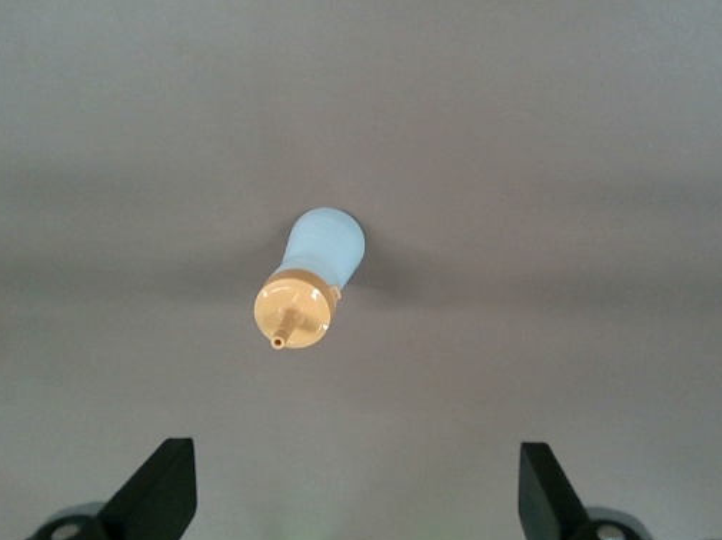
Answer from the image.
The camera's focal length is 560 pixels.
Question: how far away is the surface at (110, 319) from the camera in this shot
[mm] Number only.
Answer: 583

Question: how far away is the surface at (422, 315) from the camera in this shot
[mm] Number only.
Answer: 544

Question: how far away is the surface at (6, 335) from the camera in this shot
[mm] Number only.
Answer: 602

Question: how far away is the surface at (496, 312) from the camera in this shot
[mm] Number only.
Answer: 535

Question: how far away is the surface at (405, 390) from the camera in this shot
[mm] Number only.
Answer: 578

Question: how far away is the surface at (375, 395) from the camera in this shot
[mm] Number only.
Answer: 583

